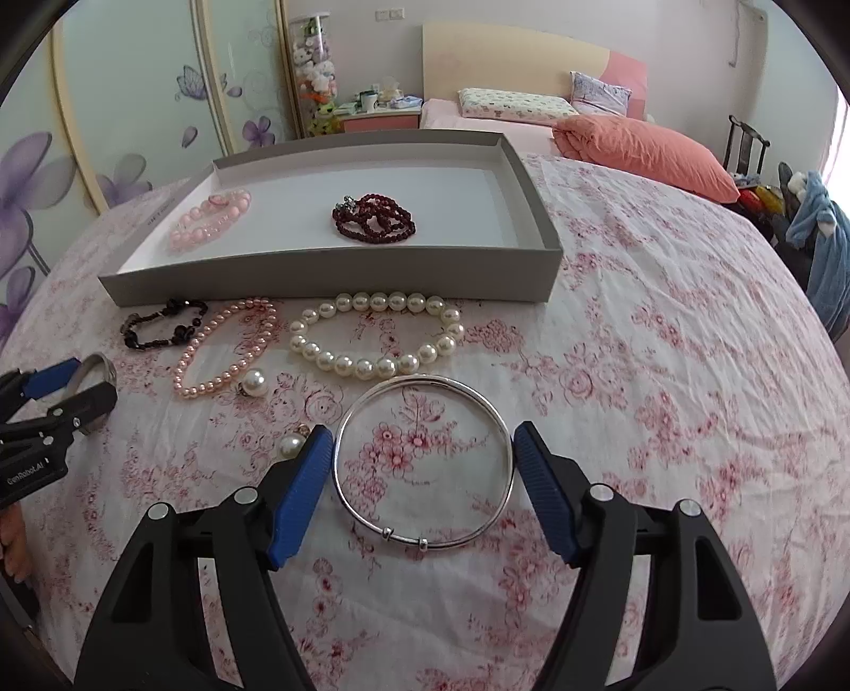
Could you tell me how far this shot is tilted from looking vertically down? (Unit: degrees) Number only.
37
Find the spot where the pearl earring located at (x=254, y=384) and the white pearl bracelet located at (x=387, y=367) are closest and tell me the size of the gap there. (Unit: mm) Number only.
19
